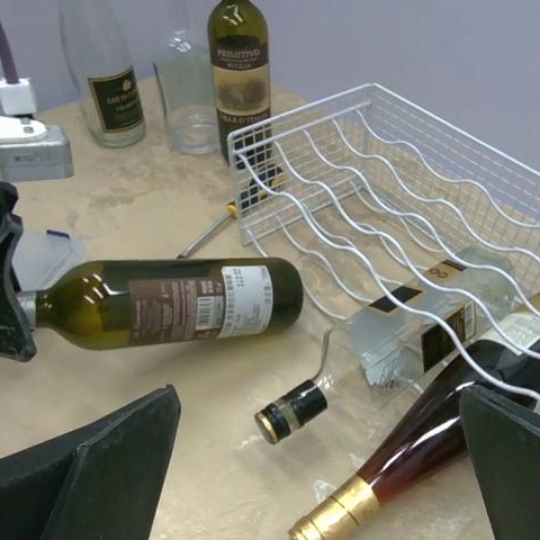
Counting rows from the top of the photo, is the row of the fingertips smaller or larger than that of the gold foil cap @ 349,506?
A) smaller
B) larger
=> A
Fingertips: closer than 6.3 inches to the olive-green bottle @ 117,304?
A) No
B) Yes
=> A
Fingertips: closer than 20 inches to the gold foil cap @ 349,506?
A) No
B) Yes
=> B
